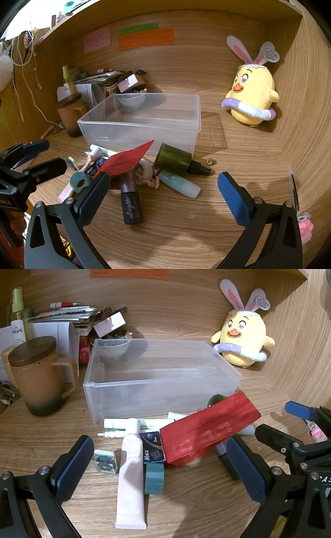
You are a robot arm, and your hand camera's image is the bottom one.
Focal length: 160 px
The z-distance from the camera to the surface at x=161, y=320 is 41.8 cm.
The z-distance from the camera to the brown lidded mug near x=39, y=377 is 17.3 cm.
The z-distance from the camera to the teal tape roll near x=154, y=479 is 15.2 cm.
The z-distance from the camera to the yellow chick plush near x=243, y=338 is 37.5 cm.
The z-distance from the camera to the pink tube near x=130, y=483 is 16.2 cm.
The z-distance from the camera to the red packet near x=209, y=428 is 18.5 cm.
